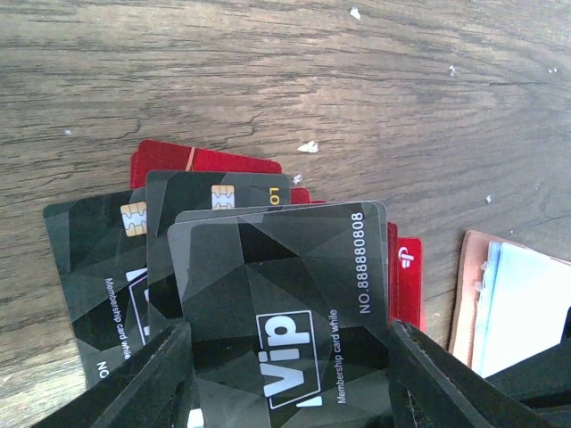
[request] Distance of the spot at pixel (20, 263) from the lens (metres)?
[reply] 0.109 metres.
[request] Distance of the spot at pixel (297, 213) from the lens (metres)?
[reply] 0.088 metres.
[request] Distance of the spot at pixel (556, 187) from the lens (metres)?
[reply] 0.273 metres.
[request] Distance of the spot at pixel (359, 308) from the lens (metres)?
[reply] 0.092 metres.
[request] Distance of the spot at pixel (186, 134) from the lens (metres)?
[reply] 0.134 metres.
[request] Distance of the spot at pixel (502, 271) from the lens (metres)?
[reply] 0.220 metres.
